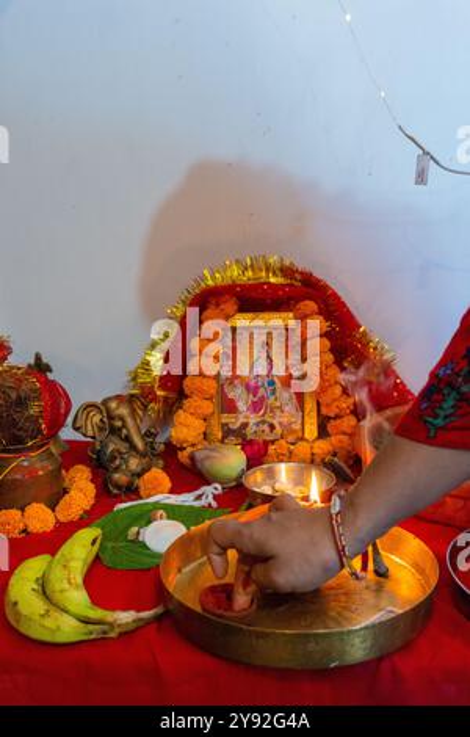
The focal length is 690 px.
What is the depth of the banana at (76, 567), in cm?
85.8
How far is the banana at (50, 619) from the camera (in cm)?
80.3
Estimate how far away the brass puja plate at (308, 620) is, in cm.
79.5
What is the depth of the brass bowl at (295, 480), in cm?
115.7
